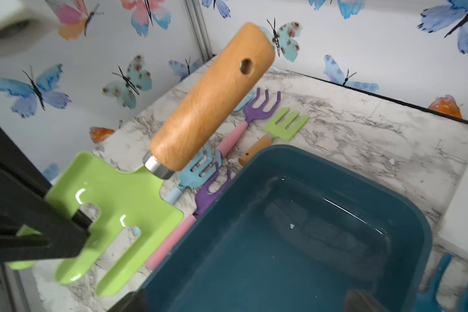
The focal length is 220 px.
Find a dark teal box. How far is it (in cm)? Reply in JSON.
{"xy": [296, 257], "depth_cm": 31.8}
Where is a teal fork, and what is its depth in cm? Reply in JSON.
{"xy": [440, 311], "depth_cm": 25.3}
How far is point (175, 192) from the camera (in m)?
0.430
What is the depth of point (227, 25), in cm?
62.6
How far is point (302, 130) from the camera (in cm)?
45.9
